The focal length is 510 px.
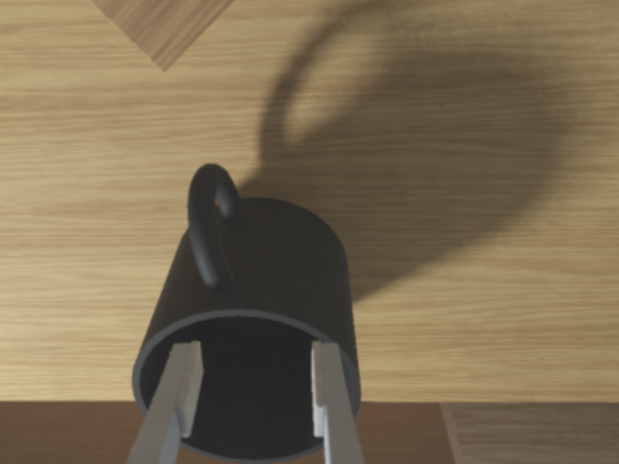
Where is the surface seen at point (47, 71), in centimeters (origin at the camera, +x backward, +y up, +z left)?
(-20.6, 6.6, 10.8)

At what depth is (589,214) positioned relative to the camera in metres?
0.245

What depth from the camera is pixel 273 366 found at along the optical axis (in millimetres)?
265

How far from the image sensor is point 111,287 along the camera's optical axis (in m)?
0.270

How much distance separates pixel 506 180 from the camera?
235 millimetres

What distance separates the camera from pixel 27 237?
252 millimetres

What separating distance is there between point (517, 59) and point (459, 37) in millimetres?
26

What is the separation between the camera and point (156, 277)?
0.266m

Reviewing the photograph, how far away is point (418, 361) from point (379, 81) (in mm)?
167

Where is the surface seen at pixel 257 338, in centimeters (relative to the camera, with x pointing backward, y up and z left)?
(-28.2, -5.8, 2.9)

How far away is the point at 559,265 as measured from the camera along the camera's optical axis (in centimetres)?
26.2

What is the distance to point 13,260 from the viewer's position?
26.0 centimetres
